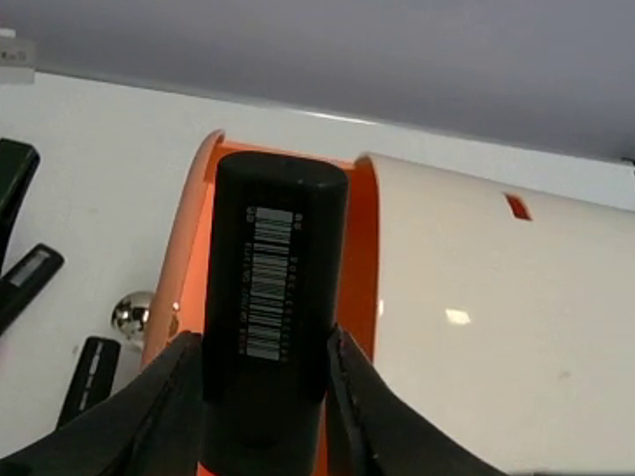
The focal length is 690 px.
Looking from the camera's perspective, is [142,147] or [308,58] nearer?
[142,147]

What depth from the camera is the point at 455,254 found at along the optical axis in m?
0.235

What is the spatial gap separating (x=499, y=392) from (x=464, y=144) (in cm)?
45.0

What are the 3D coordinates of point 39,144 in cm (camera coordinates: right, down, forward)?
(-22.4, -7.5, 54.7)

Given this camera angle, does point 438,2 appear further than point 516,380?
Yes

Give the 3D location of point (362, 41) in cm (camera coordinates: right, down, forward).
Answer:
(3.9, -17.2, 61.3)

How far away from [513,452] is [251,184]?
0.130m

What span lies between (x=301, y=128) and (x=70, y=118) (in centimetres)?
19.5

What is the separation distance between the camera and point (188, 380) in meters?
0.111

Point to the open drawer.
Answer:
(361, 251)

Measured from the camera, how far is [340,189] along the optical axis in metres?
0.127

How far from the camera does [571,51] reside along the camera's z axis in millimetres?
609

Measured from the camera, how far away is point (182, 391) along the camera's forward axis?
4.18 inches

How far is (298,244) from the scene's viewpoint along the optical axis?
126 mm

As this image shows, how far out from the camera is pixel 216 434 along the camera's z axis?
138 mm

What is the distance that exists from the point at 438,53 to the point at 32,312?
403 millimetres

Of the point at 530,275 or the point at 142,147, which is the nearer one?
the point at 530,275

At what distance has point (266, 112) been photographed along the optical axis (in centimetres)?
61.2
